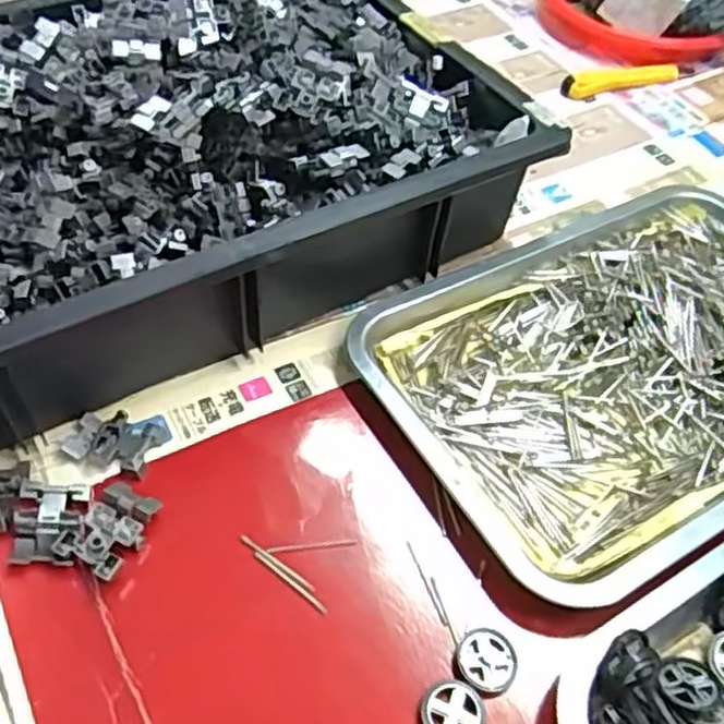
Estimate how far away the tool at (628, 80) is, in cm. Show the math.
Opposite edges: (560, 91), (677, 65)
True span parallel to the image plane: about 10.5 cm
Apparent span = sqrt((677 - 560)^2 + (91 - 65)^2) = 120 px
Focal length: about 770 px
Depth = focal length * true span / apparent span = 770 * 10.5 / 120 = 67.4 cm
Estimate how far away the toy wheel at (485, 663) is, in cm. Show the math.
Opposite edges: (485, 627), (485, 697)
True span parallel to the image plane: about 3.1 cm
Apparent span = 697 - 627 = 70 px
Depth = focal length * true span / apparent span = 770 * 3.1 / 70 = 34.1 cm
